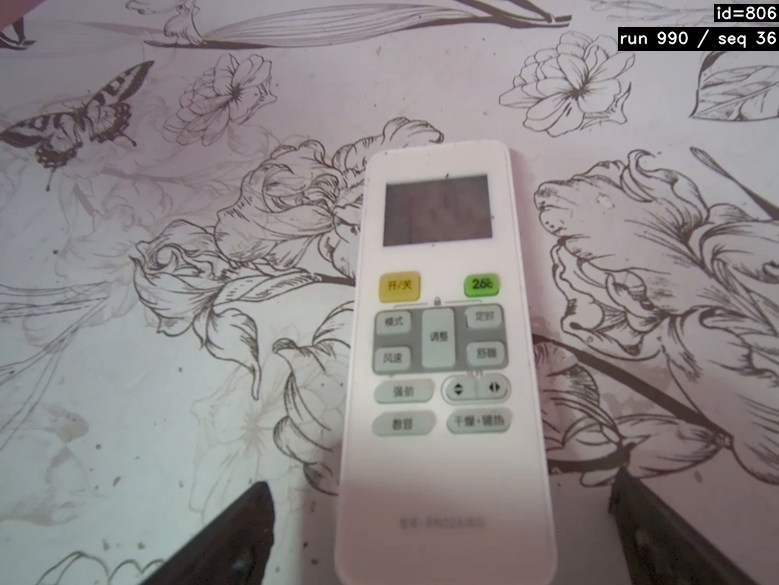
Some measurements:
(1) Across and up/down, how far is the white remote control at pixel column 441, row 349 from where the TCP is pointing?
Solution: right: 0.1 cm, then up: 2.9 cm
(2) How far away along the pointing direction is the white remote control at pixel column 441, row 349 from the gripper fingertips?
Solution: about 2.5 cm
